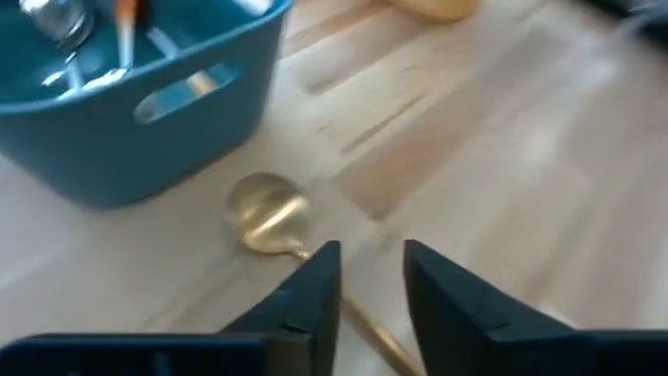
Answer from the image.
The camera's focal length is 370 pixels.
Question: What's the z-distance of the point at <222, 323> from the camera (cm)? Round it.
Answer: Roughly 16 cm.

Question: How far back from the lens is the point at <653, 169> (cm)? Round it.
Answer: Roughly 25 cm.

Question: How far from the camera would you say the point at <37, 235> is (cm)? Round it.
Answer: Roughly 17 cm.

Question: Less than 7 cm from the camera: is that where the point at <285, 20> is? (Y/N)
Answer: N.

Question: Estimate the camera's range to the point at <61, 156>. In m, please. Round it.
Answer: Roughly 0.13 m.

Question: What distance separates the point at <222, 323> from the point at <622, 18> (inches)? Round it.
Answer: Roughly 18 in.

